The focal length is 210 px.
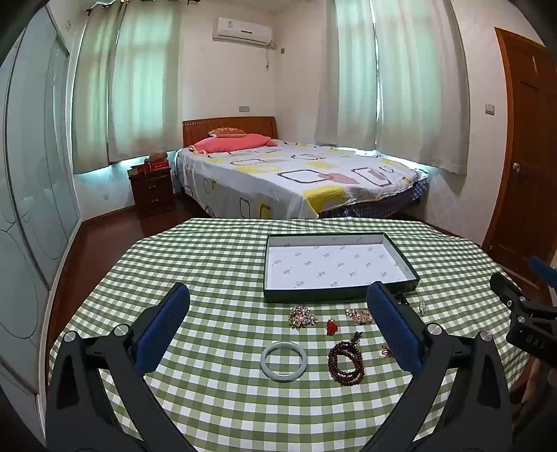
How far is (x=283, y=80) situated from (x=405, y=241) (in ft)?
9.510

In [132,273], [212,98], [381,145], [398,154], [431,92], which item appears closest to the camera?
[132,273]

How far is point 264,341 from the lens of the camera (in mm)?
311

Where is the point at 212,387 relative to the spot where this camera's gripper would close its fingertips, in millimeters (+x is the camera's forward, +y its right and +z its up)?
(97, -93, -195)

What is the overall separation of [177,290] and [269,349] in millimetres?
257

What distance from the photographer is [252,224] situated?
2.287 feet

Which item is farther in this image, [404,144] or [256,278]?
[404,144]

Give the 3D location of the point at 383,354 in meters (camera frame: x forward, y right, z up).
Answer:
(0.268, 0.169, -0.209)

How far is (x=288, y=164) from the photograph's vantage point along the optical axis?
1.254 metres

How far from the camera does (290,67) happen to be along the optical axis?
7.732 ft

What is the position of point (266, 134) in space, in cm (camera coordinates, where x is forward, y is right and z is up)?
(289.7, -18.1, 130.5)

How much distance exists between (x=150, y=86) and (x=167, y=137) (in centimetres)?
67.8

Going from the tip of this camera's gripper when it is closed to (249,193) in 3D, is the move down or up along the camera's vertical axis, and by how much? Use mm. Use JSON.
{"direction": "up", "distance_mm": 183}

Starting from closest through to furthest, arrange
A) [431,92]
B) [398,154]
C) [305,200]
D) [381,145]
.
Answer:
1. [305,200]
2. [431,92]
3. [398,154]
4. [381,145]

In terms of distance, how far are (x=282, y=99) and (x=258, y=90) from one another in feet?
1.200

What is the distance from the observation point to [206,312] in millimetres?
363

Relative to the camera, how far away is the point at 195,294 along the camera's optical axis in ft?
1.321

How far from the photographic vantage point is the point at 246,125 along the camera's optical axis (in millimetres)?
2690

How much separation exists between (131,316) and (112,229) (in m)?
2.004

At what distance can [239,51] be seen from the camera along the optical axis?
7.198ft

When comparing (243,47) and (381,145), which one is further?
(243,47)

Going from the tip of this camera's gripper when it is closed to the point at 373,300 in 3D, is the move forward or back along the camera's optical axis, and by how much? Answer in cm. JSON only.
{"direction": "back", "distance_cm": 3.1}

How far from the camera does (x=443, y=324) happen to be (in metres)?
0.292

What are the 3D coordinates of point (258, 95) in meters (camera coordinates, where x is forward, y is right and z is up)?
(2.657, -0.294, 1.850)

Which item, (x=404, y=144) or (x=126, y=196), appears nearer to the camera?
(x=404, y=144)

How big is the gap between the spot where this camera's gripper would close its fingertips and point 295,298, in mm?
279

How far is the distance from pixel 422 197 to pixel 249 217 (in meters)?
1.551
